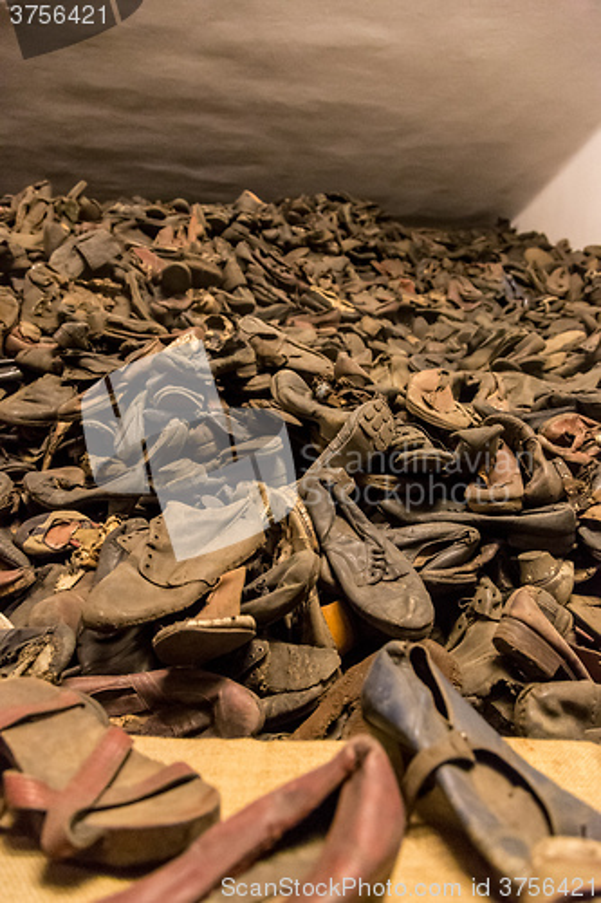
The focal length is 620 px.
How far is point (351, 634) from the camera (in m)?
0.821
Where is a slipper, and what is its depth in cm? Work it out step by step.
Pixel: (175, 703)
Edge pixels: (64, 685), (264, 716)
Size in pixels = sqrt((264 - 64)^2 + (716 - 685)^2) = 202 px
Real size ≈ 22.4 cm
Depth = focal length * real size / size in pixels = 620 * 22.4 / 202 = 68.8 cm
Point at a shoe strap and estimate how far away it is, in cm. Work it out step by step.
Pixel: (434, 761)
Edge pixels: (403, 790), (466, 737)
Size in pixels = sqrt((466 - 403)^2 + (790 - 737)^2) = 82 px
Real size ≈ 6.7 cm
Depth = focal length * real size / size in pixels = 620 * 6.7 / 82 = 50.7 cm
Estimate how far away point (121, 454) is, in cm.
96.4
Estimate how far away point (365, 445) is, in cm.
98.7
